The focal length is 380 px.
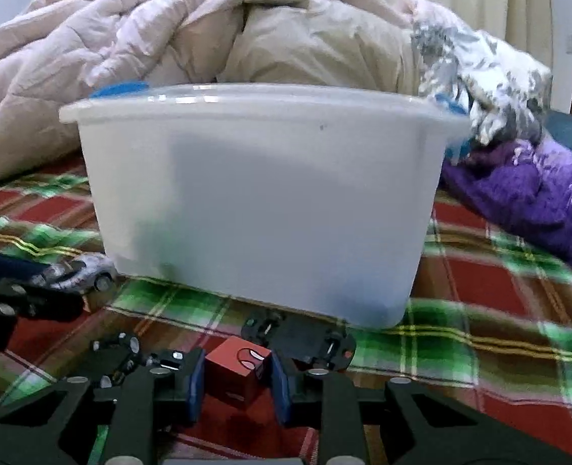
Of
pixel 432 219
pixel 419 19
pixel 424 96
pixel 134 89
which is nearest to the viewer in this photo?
pixel 134 89

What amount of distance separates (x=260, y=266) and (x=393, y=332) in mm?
98

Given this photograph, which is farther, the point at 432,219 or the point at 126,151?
the point at 432,219

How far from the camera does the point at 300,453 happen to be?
149mm

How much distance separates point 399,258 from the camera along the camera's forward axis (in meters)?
0.22

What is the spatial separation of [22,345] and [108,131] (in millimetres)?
156

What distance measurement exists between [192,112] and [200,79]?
521 millimetres

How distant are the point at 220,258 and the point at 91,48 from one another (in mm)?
540

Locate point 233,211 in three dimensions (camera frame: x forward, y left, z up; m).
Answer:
(0.232, 0.032, 0.013)

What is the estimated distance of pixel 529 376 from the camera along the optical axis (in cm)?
19.4

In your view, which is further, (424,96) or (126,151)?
(424,96)

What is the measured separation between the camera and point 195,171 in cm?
22.6

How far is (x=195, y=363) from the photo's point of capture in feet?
0.35

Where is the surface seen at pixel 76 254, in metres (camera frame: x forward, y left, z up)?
(0.305, 0.189, -0.018)

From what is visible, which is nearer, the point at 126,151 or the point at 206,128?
the point at 206,128

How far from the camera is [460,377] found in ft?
0.64

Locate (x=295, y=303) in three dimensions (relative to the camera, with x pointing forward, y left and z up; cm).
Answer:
(25.0, -0.7, -4.7)

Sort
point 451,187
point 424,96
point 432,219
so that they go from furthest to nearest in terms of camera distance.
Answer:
point 424,96, point 451,187, point 432,219

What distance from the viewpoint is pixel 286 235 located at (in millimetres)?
229

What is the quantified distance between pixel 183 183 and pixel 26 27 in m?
0.69

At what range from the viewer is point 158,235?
0.26 meters

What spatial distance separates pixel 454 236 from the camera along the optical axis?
1.241ft

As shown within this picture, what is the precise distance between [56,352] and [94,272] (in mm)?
59
